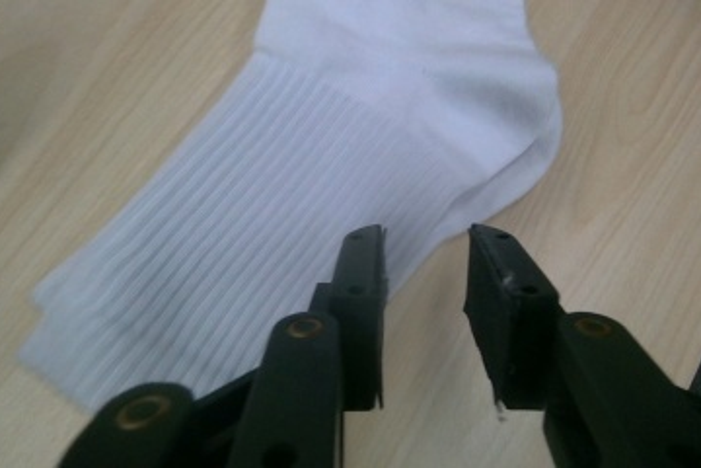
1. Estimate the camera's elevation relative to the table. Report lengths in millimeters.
133
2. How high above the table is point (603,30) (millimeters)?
0
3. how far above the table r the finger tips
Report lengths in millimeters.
25
